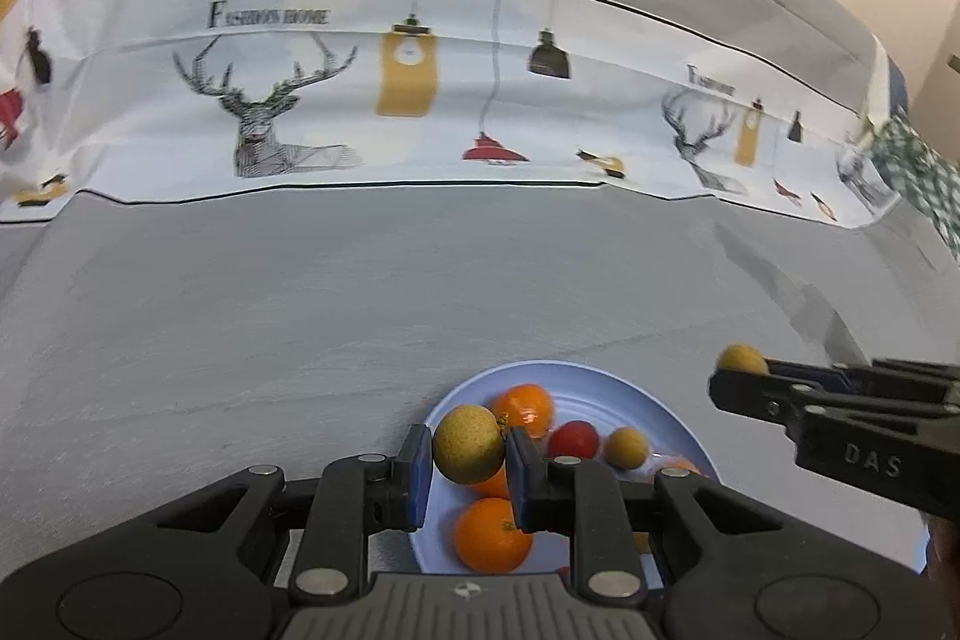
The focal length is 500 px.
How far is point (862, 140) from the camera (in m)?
0.909
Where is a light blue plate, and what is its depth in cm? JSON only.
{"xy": [586, 393], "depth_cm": 32.2}
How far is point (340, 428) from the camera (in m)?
0.276
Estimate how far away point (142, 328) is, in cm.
27.3
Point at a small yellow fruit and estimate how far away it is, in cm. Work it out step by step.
Pixel: (468, 441)
Edge pixels: (468, 404), (468, 484)
Apparent size = 484 − 404 = 80 px
Actual size ≈ 2.4 cm
Depth = focal length × actual size ÷ apparent size = 500 × 2.4 ÷ 80 = 15.0 cm
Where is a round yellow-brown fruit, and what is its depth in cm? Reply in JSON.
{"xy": [739, 356], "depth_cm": 20.2}
